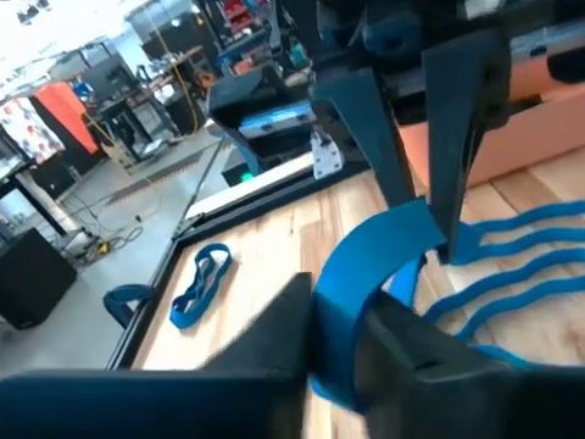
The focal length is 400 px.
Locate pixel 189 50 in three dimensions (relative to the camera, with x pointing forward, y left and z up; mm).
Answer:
(5081, 1322, 2166)

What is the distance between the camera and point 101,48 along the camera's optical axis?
4.842 m

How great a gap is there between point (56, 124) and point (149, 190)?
125.6 cm

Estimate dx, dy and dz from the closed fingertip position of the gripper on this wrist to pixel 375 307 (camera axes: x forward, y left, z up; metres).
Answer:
(-0.027, -0.007, 0.002)

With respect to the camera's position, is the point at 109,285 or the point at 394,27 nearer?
the point at 394,27

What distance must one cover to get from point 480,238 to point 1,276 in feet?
11.691

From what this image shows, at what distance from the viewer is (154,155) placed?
5791 mm

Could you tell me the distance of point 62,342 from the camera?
274.2 centimetres

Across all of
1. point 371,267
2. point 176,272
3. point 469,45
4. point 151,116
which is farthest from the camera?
point 151,116

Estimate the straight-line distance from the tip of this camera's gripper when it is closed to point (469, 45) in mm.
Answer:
97

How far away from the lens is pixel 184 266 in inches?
26.40

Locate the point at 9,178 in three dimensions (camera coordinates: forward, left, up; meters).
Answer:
(3.654, 2.632, 0.378)

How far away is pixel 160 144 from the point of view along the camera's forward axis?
5.601 metres

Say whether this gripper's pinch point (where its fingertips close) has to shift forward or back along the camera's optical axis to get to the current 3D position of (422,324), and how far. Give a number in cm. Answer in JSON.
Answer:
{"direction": "back", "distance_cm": 3.6}

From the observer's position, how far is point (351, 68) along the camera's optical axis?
162 mm

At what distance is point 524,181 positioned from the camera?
0.438 metres

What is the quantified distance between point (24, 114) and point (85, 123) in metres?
0.617

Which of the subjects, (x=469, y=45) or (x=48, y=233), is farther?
(x=48, y=233)

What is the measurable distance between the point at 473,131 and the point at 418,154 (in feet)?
1.100

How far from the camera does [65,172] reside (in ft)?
15.947

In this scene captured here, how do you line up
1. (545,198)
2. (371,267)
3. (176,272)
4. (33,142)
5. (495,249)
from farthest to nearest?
(33,142) → (176,272) → (545,198) → (495,249) → (371,267)

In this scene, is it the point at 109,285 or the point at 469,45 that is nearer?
the point at 469,45

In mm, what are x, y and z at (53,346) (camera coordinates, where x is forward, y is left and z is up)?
(2741, 1675, -892)

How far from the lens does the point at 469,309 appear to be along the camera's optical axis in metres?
0.341

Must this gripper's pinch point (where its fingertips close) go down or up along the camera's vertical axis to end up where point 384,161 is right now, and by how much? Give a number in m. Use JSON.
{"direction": "up", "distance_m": 0.042}

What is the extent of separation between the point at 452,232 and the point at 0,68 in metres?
5.844

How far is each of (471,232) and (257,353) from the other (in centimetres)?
39.1
